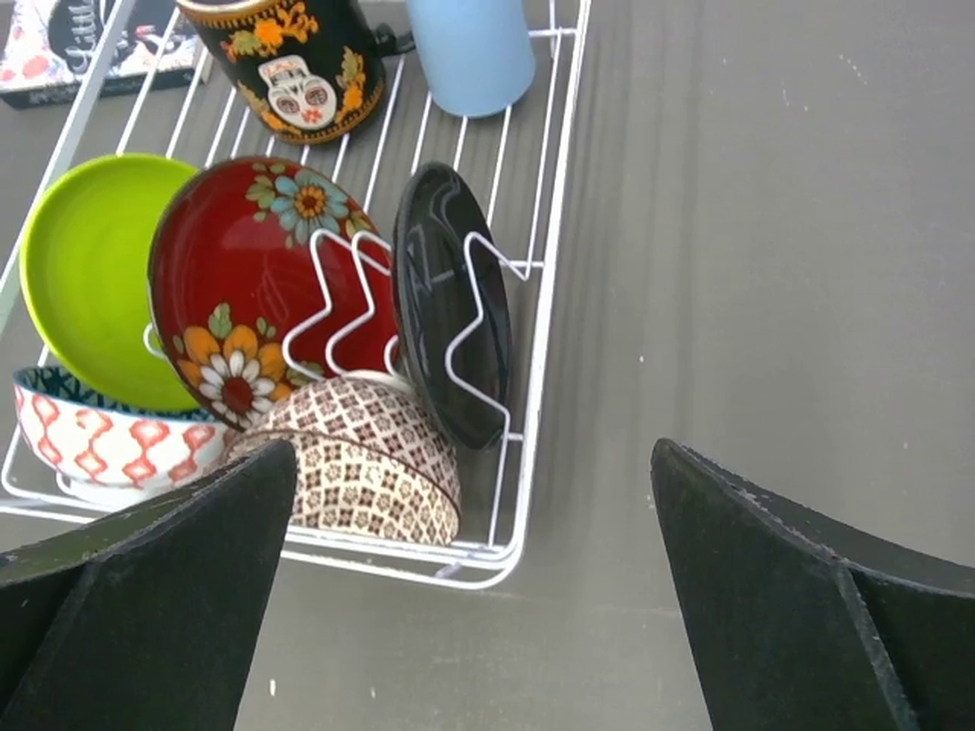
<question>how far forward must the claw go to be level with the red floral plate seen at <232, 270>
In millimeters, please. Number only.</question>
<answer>161</answer>
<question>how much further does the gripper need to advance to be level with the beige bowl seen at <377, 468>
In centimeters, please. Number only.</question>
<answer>6</answer>
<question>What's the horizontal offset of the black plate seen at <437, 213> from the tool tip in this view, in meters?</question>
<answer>left by 0.02</answer>
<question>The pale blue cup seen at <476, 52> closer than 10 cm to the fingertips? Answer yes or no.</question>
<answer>No</answer>
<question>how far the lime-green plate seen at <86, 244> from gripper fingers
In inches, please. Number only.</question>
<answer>11</answer>
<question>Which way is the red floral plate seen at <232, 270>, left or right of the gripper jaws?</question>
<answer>left</answer>
